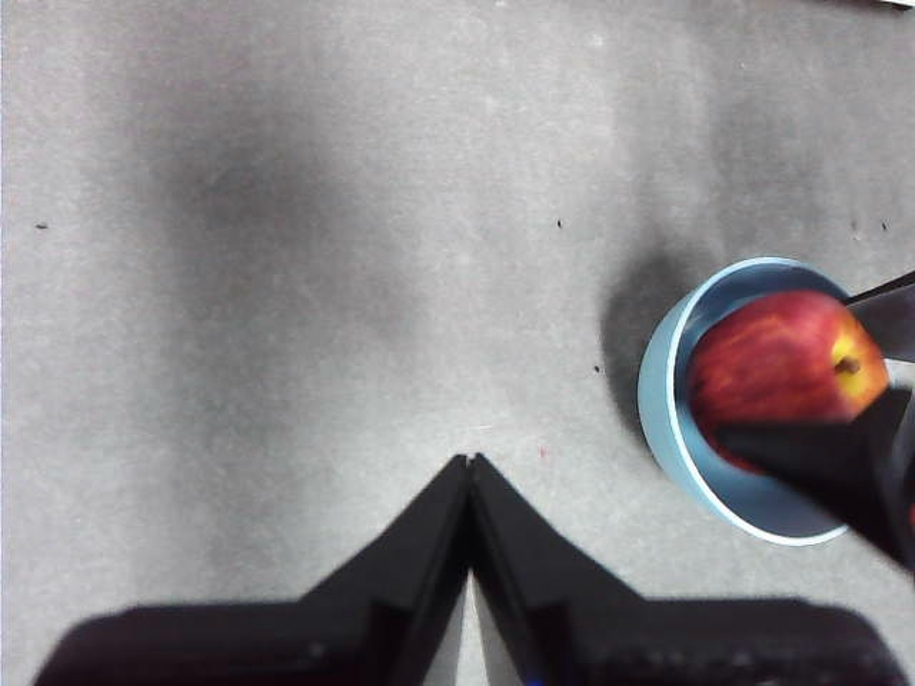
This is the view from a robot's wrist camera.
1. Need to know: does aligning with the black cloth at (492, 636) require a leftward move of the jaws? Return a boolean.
not in view
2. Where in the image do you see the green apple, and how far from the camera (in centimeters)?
no green apple visible
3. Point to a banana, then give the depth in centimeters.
no banana visible
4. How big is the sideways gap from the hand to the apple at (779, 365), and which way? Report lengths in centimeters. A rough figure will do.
right 12 cm
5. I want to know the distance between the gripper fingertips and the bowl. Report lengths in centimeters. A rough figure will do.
15 cm
